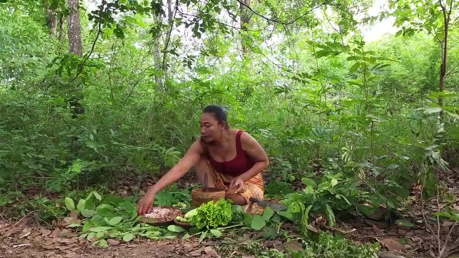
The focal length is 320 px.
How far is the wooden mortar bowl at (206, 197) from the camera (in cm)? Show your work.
Endpoints: (192, 199), (224, 191)
True size ~ 27.1 cm
Size in the image = sqrt((224 - 192)**2 + (199 - 191)**2) = 33 px
Distance = focal length * true size / size in the image = 320 * 27.1 / 33 = 262.8 cm
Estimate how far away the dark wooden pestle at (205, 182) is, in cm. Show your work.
Endpoints: (206, 173), (205, 192)
True size ~ 16.1 cm
Size in the image = sqrt((206 - 205)**2 + (192 - 173)**2) = 19 px
Distance = focal length * true size / size in the image = 320 * 16.1 / 19 = 271.2 cm
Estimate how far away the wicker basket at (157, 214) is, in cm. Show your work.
Endpoints: (140, 215), (179, 215)
True size ~ 31.3 cm
Size in the image = 179 - 140 = 39 px
Distance = focal length * true size / size in the image = 320 * 31.3 / 39 = 256.8 cm
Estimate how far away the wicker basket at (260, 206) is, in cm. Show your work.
Endpoints: (247, 203), (285, 209)
True size ~ 30.6 cm
Size in the image = sqrt((285 - 247)**2 + (209 - 203)**2) = 38 px
Distance = focal length * true size / size in the image = 320 * 30.6 / 38 = 257.7 cm
